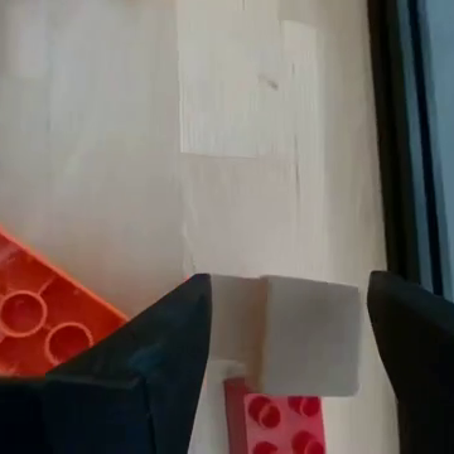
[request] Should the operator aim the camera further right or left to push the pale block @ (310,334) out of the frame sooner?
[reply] Left.
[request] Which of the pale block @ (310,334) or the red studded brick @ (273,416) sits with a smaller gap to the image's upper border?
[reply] The pale block.
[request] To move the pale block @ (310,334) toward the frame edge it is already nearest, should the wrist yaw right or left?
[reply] Left.
